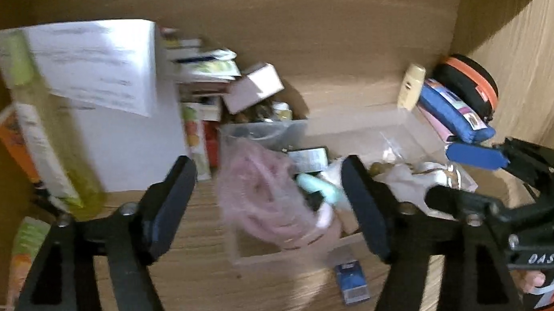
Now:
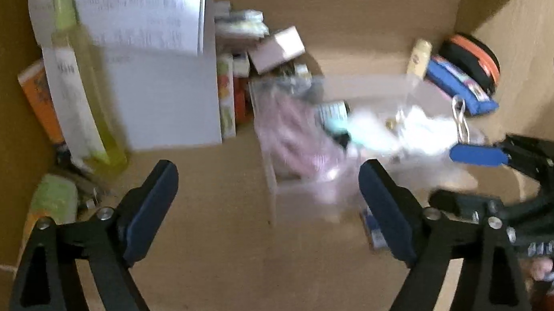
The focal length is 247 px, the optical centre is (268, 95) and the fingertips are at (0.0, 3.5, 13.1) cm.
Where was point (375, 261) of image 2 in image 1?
out of view
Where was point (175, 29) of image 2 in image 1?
[124, 89]
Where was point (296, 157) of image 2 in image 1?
[260, 225]
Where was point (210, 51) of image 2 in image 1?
[169, 104]
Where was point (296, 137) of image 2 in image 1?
[263, 201]
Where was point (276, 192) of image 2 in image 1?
[236, 263]
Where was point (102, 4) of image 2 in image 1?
[54, 58]
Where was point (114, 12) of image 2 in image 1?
[66, 68]
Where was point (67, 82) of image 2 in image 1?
[31, 133]
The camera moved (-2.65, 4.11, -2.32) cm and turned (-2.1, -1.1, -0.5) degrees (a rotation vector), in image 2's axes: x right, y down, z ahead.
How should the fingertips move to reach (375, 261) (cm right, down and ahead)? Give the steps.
Same point in image 1: out of view, so can't triangulate
Estimated depth ~ 17.5 cm
Right of the camera ~ 9.9 cm
Down from the camera ~ 15.4 cm
From the fingertips = (right, down, depth) - fingertips = (9.9, 15.4, 17.5) - (0.0, 3.5, 13.1) = (9.9, 11.9, 4.4) cm
Would the fingertips close on that exact spot? no
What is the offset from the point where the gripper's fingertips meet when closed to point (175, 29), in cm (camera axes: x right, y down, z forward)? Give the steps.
Same point in image 1: (124, 89)
Lens distortion: too large to triangulate
Estimated depth ~ 18.1 cm
Right of the camera ~ -7.4 cm
Down from the camera ~ -5.2 cm
From the fingertips = (right, down, depth) - fingertips = (-7.4, -5.2, 18.1) - (0.0, 3.5, 13.1) = (-7.4, -8.7, 5.0) cm
Would the fingertips close on that exact spot? no
